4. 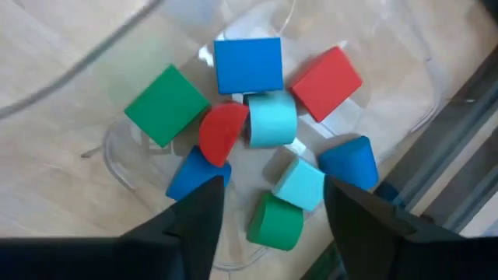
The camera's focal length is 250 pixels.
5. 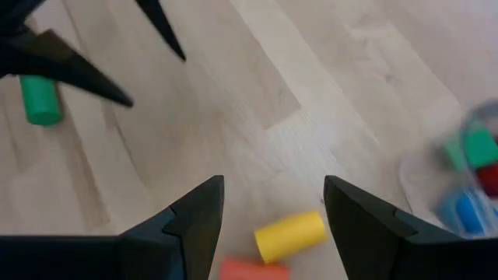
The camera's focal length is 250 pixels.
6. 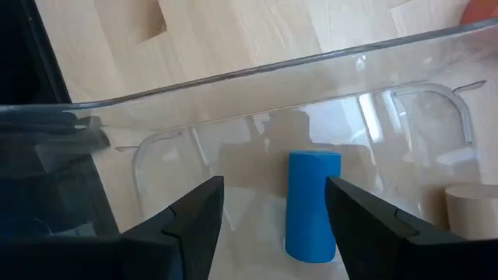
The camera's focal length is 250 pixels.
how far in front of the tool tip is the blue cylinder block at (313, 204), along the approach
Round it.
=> 1 inch.
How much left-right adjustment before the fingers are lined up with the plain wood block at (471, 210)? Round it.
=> Right by 4 inches.
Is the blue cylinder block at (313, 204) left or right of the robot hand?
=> Right.
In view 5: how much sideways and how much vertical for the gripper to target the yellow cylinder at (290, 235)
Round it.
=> Right by 1 inch, down by 4 inches.
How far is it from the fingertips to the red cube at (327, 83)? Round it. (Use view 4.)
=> 3 inches.
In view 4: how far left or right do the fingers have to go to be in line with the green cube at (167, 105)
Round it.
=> Left by 2 inches.
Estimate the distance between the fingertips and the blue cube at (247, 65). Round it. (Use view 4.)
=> 3 inches.
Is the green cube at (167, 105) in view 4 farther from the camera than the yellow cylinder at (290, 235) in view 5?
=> No.
